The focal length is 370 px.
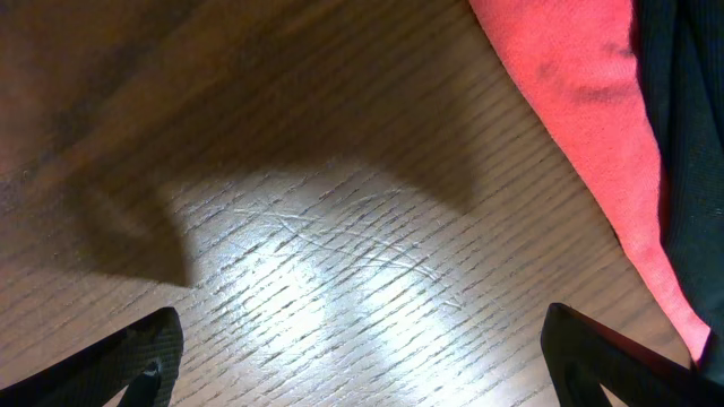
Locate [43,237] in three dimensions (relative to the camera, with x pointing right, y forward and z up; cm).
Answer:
(-8.3, 9.6, -1.0)

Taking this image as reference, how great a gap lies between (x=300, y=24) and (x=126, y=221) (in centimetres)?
6.9

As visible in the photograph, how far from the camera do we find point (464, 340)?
132 mm

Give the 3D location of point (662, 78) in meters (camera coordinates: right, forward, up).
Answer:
(0.086, 0.103, 0.035)

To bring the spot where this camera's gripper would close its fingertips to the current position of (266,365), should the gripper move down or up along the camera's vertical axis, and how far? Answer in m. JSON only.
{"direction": "down", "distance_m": 0.020}

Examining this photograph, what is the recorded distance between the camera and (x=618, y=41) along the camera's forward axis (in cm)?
10.0

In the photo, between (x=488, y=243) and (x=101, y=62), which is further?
(x=488, y=243)

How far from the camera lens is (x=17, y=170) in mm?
90

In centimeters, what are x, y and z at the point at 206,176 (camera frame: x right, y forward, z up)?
(-4.1, 9.8, 0.7)

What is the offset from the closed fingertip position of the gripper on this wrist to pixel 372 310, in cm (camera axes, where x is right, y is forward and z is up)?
(0.5, 2.6, -0.1)

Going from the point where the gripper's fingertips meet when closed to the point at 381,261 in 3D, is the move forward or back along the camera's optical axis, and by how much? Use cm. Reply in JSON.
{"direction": "forward", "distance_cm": 2.1}

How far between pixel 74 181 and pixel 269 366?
79 millimetres

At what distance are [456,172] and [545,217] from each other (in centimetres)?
3.7

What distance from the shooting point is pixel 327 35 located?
0.092 meters

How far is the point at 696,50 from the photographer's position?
0.100 metres

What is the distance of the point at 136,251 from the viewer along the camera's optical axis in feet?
0.334

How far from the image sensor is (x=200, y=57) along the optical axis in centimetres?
8.9

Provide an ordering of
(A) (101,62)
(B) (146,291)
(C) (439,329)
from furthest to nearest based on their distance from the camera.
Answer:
1. (C) (439,329)
2. (B) (146,291)
3. (A) (101,62)

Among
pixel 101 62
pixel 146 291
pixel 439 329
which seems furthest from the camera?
pixel 439 329

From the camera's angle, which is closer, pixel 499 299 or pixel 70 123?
pixel 70 123

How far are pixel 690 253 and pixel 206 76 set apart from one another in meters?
0.165

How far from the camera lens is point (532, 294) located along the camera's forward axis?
0.130 m

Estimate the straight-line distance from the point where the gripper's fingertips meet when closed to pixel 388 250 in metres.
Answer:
0.030

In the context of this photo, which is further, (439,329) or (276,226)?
(439,329)

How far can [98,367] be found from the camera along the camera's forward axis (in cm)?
6.7

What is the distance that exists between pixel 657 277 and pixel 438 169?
3.82 inches
